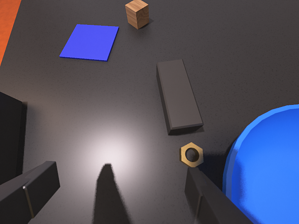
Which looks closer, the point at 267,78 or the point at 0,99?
the point at 0,99

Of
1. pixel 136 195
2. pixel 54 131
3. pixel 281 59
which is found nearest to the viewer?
pixel 136 195

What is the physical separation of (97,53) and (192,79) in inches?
5.33

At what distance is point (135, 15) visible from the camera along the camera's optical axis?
17.6 centimetres

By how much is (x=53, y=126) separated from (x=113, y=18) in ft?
0.63

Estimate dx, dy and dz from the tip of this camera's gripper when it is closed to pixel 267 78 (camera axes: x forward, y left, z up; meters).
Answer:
(0.075, -0.161, 0.082)

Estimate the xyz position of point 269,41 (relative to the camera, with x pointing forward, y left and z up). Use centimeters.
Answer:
(17.4, -17.1, 10.1)

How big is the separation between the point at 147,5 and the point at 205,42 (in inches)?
3.92

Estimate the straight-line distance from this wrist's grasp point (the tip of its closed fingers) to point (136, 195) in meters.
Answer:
0.05

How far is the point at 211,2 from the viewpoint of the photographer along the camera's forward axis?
21.3cm

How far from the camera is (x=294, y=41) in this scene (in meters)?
0.17

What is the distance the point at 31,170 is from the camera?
2.61 inches

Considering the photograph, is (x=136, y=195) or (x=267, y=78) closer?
(x=136, y=195)

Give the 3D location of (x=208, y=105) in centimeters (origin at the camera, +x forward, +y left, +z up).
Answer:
(14.0, -6.7, 0.7)

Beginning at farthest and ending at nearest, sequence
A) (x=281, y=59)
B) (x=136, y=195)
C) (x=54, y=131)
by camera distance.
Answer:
1. (x=281, y=59)
2. (x=54, y=131)
3. (x=136, y=195)

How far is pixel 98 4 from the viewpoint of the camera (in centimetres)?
22.4

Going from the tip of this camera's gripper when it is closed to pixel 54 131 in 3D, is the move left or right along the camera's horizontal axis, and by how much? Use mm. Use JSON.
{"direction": "left", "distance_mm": 87}

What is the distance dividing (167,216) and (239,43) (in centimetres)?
22.7

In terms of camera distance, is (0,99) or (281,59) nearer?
(0,99)

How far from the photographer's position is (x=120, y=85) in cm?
15.5

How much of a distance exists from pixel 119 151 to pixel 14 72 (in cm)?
18.8

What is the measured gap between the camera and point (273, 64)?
0.16 meters

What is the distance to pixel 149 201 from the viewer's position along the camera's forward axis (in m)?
0.11

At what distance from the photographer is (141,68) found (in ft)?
0.54

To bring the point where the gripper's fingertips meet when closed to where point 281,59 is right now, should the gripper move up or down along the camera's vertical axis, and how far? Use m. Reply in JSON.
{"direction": "up", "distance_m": 0.109}

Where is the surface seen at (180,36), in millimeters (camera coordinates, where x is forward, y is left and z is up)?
(184, -47, 114)

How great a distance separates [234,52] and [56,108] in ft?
0.79
